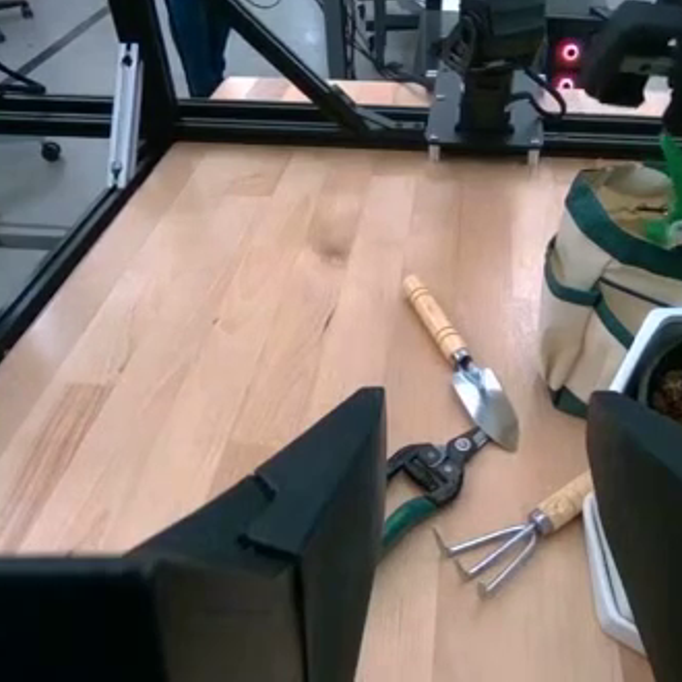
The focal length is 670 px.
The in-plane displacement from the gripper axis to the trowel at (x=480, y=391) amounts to 18 millimeters right and 152 millimeters down.
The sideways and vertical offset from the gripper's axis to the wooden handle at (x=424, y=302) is 21 millimeters left and 116 millimeters down.
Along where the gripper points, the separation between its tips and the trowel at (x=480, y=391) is 307 millimeters.
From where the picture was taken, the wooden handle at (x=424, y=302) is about 509 millimeters away.
